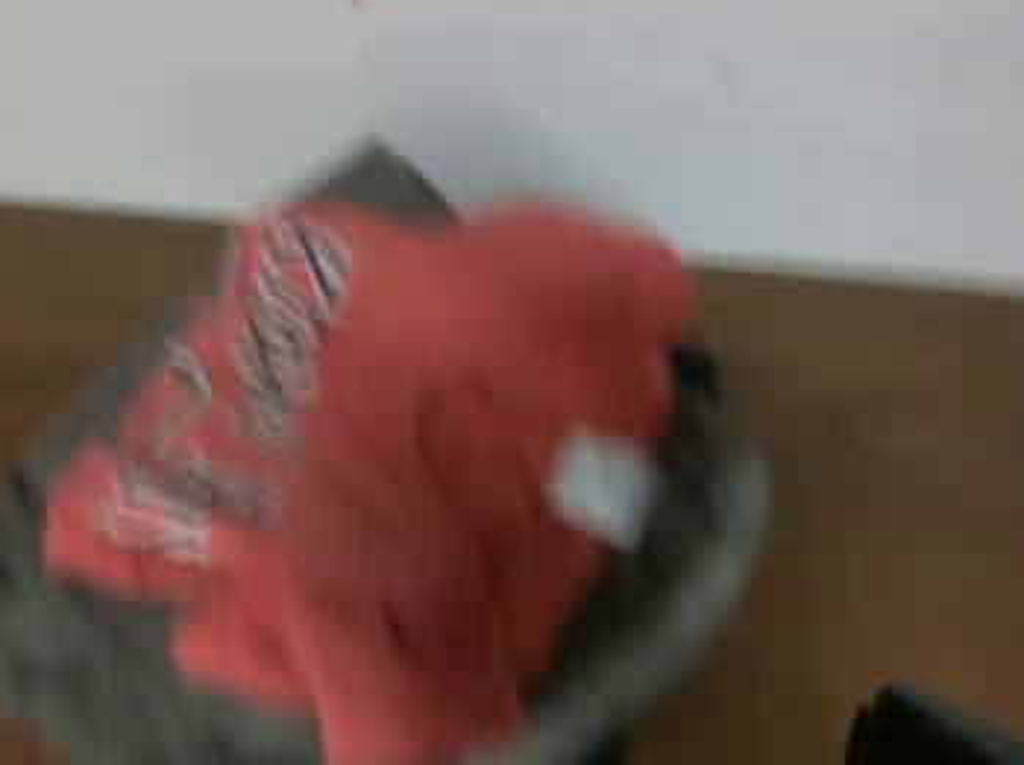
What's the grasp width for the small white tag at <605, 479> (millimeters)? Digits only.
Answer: 41
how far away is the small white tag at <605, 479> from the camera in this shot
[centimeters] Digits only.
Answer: 37
